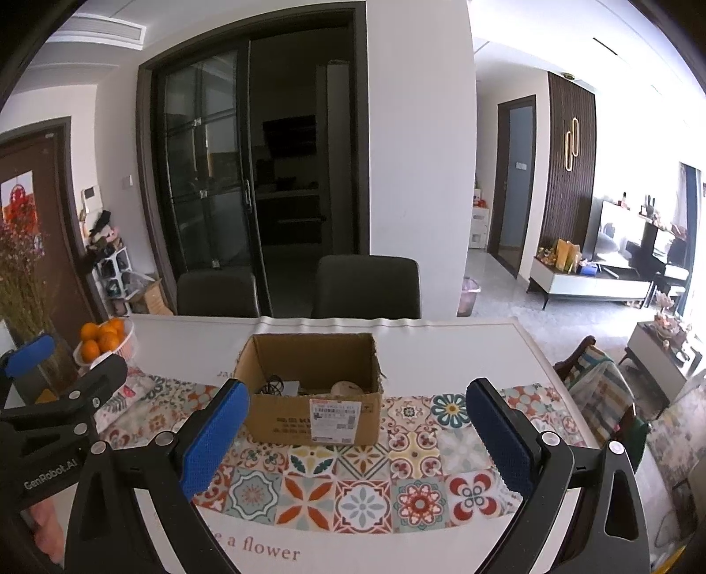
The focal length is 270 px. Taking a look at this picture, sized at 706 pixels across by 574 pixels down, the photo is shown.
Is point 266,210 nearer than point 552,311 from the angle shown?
No

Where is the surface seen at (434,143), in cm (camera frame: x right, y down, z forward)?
(42.6, -87.7, 125.9)

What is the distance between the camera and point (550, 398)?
1.642ft

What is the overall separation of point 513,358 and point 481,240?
3.441 metres

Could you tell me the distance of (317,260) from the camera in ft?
10.562

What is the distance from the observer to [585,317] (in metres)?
2.075

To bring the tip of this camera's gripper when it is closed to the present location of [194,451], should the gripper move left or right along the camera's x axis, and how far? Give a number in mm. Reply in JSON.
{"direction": "left", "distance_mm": 53}

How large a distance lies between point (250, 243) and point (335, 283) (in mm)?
1033

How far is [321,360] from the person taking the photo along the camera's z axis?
1.750ft

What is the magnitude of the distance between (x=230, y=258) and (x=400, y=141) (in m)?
1.373

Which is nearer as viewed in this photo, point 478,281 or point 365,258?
point 365,258

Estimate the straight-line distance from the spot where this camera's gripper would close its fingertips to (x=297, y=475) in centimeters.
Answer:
39.2

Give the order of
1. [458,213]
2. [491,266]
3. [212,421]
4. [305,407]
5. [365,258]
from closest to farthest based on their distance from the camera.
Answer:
[212,421], [305,407], [365,258], [458,213], [491,266]

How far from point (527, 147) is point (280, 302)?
350.8 centimetres

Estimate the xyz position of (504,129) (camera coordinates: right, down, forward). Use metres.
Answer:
(1.974, -2.339, 2.683)

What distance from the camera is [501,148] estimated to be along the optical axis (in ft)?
9.340

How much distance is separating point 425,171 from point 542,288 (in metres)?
1.778

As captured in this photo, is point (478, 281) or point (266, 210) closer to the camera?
point (478, 281)

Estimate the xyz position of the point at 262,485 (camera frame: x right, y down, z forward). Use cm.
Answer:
(-16.3, 31.5, 37.5)

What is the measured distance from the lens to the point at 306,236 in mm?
3547

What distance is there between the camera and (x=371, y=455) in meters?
0.439

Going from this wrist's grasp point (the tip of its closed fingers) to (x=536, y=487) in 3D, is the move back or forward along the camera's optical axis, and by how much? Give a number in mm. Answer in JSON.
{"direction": "back", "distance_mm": 81}

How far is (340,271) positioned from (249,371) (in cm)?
56.8

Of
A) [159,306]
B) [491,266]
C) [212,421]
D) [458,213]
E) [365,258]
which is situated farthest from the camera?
[491,266]

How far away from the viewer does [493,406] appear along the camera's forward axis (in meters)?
0.089

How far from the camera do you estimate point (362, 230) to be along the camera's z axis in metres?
1.533

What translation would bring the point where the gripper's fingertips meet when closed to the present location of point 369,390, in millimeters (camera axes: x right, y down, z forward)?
(26, 151, 445)
